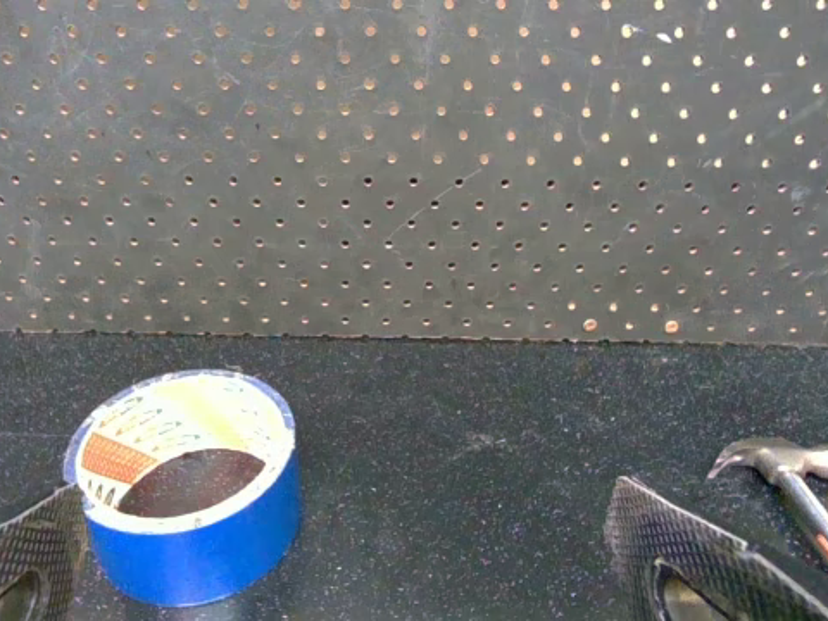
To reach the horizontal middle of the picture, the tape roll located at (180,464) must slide right.
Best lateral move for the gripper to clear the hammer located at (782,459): left.
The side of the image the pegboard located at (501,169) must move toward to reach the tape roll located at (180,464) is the left.
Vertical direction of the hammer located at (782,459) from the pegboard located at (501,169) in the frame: down
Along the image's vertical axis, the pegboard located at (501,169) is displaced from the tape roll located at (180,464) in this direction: up.
